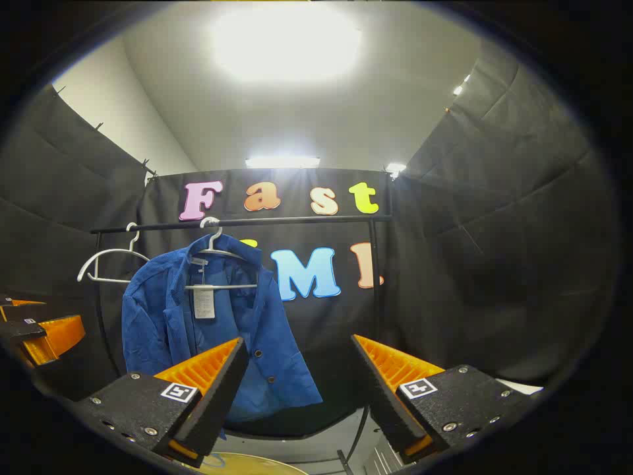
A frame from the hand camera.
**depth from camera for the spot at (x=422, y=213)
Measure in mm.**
roughly 1060 millimetres

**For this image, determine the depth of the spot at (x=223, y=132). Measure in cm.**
roughly 218.9 centimetres

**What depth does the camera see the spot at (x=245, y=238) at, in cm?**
roughly 112.2 centimetres

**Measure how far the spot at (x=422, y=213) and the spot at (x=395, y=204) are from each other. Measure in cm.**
roughly 32.2 centimetres

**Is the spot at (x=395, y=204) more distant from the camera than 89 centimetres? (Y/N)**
Y

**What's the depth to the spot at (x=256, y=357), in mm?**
roughly 484 millimetres

